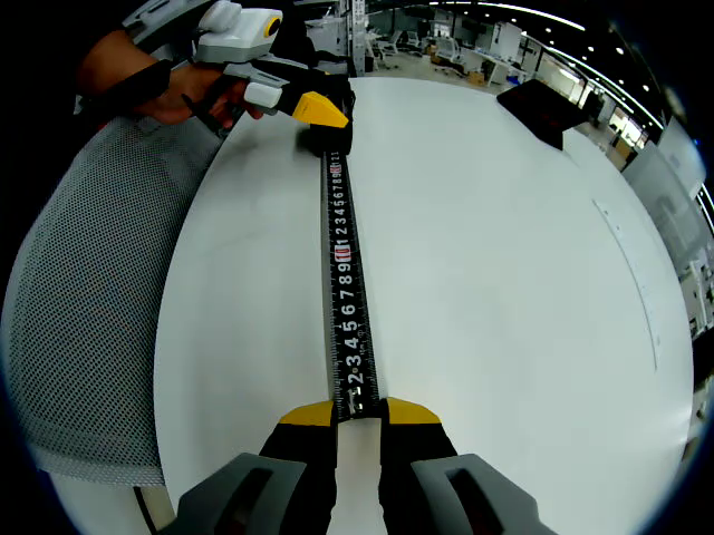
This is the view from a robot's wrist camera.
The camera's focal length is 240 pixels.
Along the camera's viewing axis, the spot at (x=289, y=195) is 8 in out.
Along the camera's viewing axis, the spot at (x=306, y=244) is 7 in out.
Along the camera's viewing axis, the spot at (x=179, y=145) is 8 in out.
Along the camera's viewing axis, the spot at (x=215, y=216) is 8 in out.
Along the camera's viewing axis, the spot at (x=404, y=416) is 3 in out.
